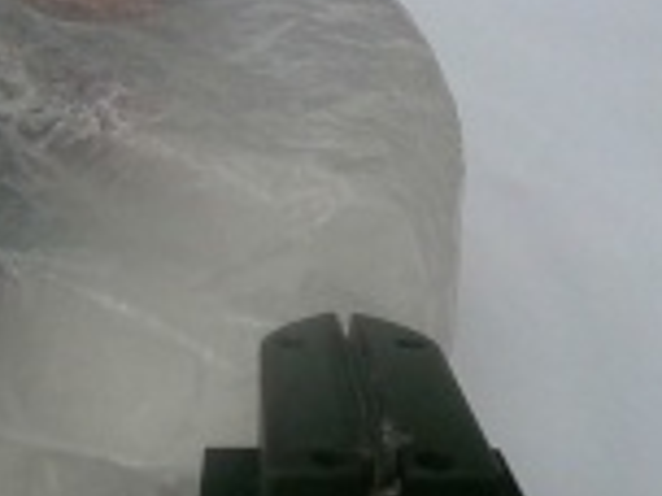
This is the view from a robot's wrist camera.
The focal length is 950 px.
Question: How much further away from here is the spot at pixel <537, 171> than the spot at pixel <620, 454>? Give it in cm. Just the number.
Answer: 5.3

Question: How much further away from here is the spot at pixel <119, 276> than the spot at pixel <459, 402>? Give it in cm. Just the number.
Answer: 6.4

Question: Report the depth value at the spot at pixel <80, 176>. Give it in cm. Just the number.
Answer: 16.4

